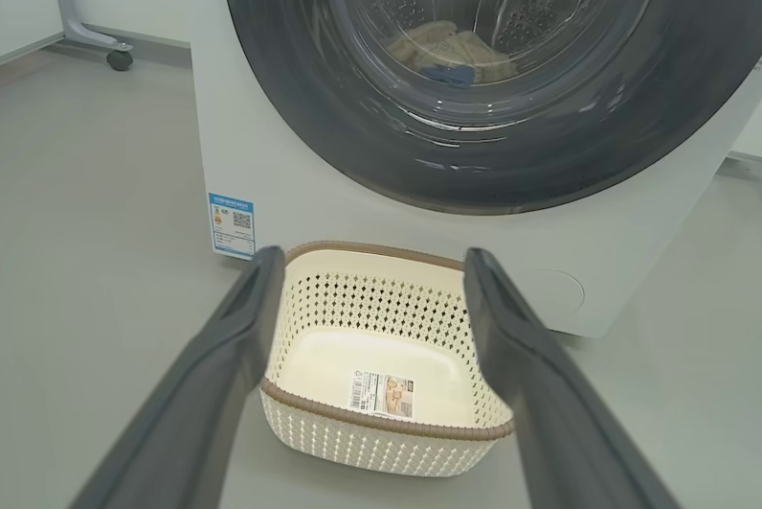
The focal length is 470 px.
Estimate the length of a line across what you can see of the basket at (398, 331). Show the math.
Actual size ≈ 23.6 cm
Edge pixels: (376, 469), (412, 252)
Apparent size = sqrt((412 - 376)^2 + (469 - 252)^2) = 220 px
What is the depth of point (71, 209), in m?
0.782
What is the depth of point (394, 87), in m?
0.508
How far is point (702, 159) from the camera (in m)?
0.466
